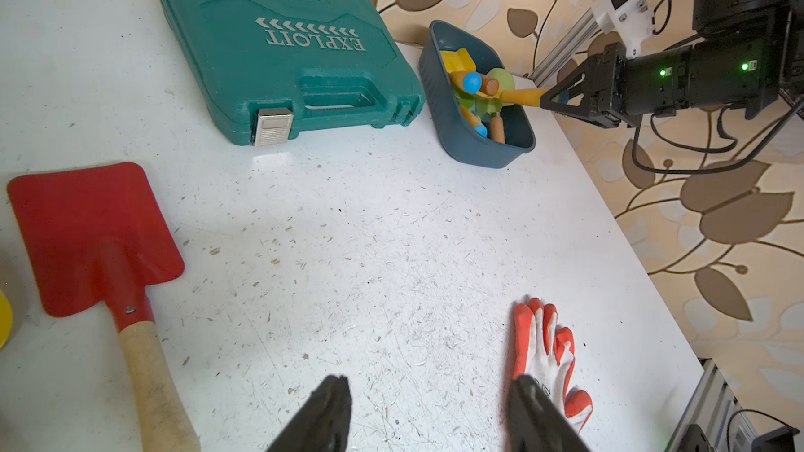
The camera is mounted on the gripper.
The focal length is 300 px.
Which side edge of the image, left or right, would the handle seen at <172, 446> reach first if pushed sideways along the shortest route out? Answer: left
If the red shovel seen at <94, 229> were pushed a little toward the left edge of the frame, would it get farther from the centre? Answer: yes
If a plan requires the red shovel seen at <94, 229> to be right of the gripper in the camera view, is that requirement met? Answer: no
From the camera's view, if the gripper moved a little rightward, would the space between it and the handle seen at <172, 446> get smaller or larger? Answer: larger
